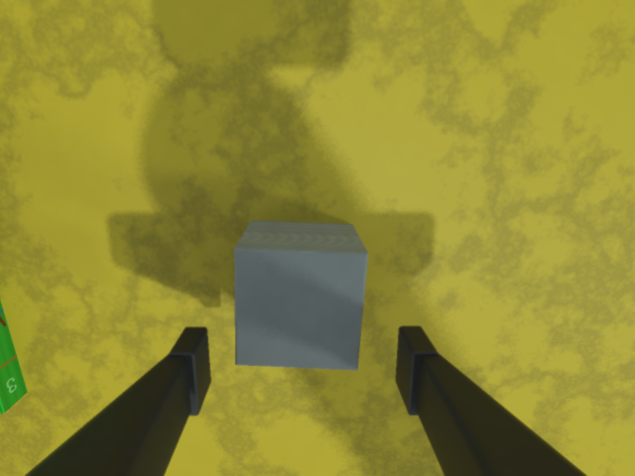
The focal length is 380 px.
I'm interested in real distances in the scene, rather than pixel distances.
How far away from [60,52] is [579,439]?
0.917 feet

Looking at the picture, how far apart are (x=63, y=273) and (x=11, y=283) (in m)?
0.024

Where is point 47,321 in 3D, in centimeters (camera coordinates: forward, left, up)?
(16.2, 12.1, -3.7)

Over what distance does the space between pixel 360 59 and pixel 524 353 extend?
14.4 cm

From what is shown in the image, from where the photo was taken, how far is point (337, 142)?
14.7cm

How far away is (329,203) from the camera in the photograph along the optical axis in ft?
0.501

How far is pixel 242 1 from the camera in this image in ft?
0.436

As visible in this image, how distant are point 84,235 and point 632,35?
22.2 cm

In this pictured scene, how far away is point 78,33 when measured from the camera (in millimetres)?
133

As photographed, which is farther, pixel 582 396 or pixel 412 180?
pixel 582 396

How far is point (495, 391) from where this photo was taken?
0.583 feet

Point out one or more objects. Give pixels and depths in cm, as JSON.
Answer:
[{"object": "block", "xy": [299, 295], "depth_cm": 11.8}]

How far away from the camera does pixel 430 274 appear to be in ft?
0.531

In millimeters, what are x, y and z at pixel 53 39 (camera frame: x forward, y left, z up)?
(134, 97, 73)

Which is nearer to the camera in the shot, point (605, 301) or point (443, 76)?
point (443, 76)

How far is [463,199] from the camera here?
0.154 m

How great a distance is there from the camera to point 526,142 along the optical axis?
0.489ft
